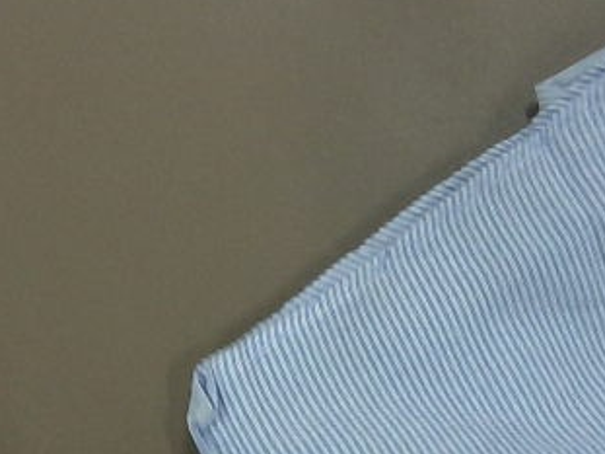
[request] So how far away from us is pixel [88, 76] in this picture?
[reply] 31.3cm
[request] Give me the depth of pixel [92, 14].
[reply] 32.2cm
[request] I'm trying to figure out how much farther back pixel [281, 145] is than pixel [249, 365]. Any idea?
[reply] 4.5cm
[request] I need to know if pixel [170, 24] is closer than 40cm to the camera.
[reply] yes
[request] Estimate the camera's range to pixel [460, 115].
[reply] 31.6cm
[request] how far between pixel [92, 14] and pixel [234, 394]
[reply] 14.8cm
